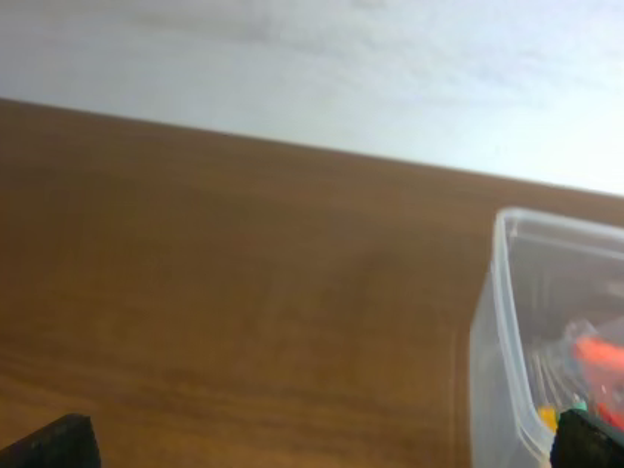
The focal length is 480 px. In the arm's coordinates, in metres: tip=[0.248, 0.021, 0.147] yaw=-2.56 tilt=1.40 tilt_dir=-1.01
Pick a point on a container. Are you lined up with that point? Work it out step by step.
Container: at (580, 273)
Going straight down, the gripper lands: below the picture
Offset right in the picture ≈ 0.177 m
Offset up in the picture ≈ 0.196 m
Picture right, in the arm's axes = (cos(yaw), sin(yaw)) = (cos(-2.56), sin(-2.56)) = (-0.836, -0.549)
Picture up, in the arm's axes = (-sin(yaw), cos(yaw)) = (0.549, -0.836)
Move = offset right × picture right + offset up × picture up = 0.177 × (-0.836, -0.549) + 0.196 × (0.549, -0.836) = (-0.040, -0.261) m
Goal = tip + move = (0.248, 0.021) + (-0.040, -0.261) = (0.208, -0.240) m
Distance to move = √((-0.040)² + (-0.261)²) = 0.264 m
Lined up (within 0.02 m)? 0.264 ≥ 0.02, so no
